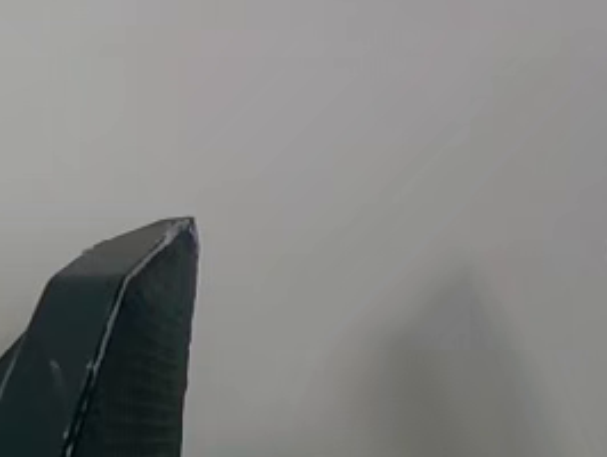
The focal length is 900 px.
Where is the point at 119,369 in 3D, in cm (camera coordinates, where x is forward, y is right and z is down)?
(7.3, -1.5, 1.1)

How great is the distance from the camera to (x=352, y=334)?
5.10 inches

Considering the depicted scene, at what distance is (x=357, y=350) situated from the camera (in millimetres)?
128

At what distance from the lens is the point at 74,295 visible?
0.075 meters

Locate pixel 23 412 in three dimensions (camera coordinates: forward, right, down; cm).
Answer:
(6.6, -2.0, 1.3)

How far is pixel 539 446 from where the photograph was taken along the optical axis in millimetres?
117

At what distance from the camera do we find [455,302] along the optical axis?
13.1cm

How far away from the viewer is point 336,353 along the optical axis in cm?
12.8

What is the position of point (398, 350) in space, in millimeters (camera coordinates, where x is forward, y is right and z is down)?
(128, 13, 17)

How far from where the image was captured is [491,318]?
129 mm

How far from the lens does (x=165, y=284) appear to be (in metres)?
0.090

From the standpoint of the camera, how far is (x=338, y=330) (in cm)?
13.0
